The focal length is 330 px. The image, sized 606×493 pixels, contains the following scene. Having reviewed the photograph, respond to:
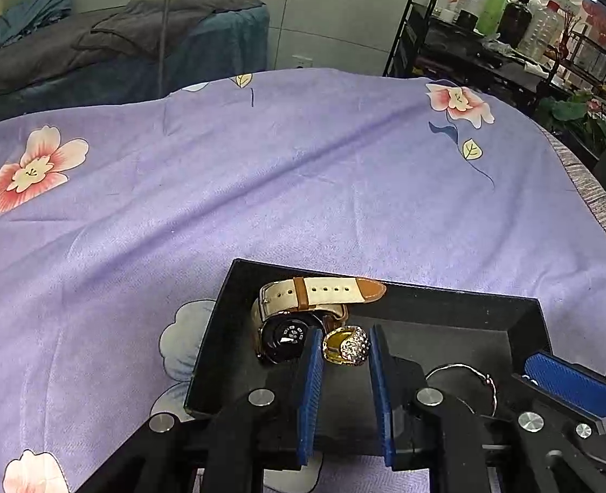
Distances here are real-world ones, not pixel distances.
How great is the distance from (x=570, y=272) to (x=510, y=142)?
24.4 centimetres

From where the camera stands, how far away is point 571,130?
149.0cm

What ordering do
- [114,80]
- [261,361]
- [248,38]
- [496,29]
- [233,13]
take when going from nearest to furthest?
[261,361], [496,29], [114,80], [233,13], [248,38]

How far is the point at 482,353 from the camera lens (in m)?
0.192

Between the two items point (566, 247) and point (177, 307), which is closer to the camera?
point (177, 307)

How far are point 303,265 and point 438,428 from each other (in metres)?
0.181

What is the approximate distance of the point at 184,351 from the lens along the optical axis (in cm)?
19.4

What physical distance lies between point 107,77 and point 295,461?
0.937 metres

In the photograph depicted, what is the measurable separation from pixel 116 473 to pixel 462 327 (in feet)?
0.709

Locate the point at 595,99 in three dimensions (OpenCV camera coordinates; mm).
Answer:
(2080, -1111, 1514)

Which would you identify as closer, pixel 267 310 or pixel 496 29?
pixel 267 310

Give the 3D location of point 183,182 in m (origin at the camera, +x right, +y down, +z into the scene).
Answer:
(-0.100, -0.052, 0.258)

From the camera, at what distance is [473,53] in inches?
22.98

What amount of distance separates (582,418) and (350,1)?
4.478 ft

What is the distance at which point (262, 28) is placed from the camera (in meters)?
0.927

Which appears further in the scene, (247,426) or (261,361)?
(261,361)

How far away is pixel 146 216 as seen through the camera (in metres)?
0.229

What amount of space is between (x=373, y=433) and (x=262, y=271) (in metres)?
0.114

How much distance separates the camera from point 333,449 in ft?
0.486

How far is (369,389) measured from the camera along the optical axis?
0.181 m

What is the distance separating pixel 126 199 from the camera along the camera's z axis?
0.832ft

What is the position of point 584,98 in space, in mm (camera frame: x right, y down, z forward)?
(1964, -1095, 1537)

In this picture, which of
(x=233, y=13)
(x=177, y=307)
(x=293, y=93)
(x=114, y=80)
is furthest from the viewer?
(x=233, y=13)
